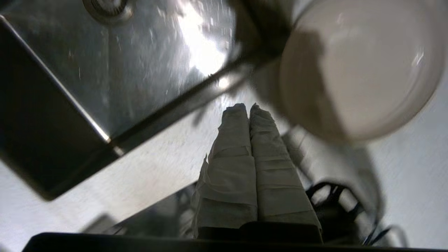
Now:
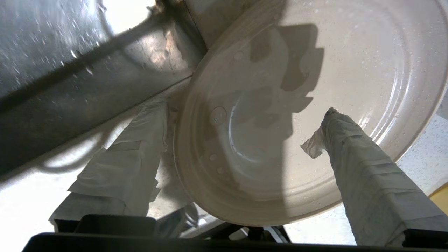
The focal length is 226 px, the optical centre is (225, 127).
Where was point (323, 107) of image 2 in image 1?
[364, 62]
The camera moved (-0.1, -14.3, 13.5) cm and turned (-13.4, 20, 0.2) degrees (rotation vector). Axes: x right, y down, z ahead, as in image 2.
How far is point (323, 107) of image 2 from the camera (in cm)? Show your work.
In image 1: (364, 62)
Lens distortion: small
With the camera's turn undone = (364, 62) rotated by (13.4, -20, -0.2) degrees = (278, 13)
Shift in y = 13 − 107 = -94 px
Pixels from centre = 13 − 127 = -114 px
Depth = (focal length × move down − pixels from centre × move ahead) / shift = (226 × (-14.3) − (-114) × 13.5) / (-94) = (-3231.8 − (-1539)) / (-94) = -1692.8 / (-94) = 18.0 cm
